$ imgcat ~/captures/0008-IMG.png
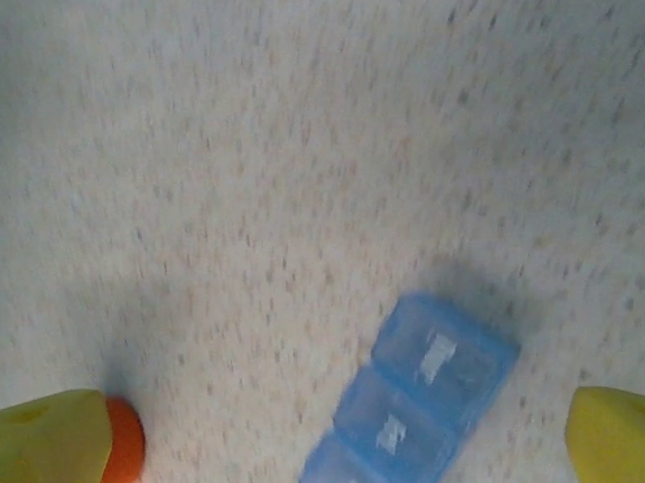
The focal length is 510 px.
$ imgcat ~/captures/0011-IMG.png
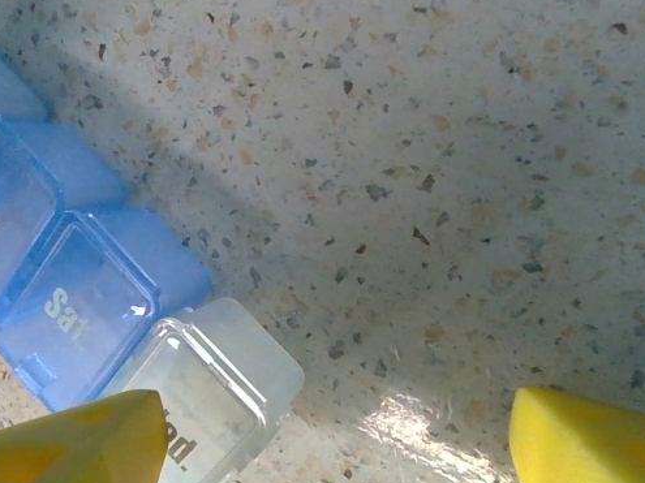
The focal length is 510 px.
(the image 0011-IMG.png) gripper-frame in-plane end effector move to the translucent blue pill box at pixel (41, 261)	left by 6 cm; up by 2 cm
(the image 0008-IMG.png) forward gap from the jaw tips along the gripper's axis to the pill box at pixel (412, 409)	5 cm
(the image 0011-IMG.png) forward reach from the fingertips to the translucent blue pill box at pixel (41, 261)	2 cm
